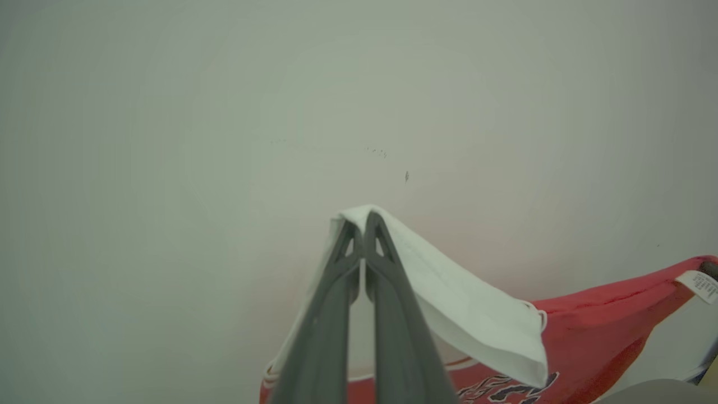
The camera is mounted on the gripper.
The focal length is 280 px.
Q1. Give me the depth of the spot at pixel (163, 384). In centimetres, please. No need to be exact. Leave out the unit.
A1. 21

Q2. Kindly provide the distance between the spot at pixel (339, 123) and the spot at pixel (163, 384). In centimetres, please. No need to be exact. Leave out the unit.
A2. 24

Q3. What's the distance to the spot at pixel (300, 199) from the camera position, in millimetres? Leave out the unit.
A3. 213

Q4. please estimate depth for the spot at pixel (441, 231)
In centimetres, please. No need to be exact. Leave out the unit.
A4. 26

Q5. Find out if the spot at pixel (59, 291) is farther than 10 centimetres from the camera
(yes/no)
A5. Yes.

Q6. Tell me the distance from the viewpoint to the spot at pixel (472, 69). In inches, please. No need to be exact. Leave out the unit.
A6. 9

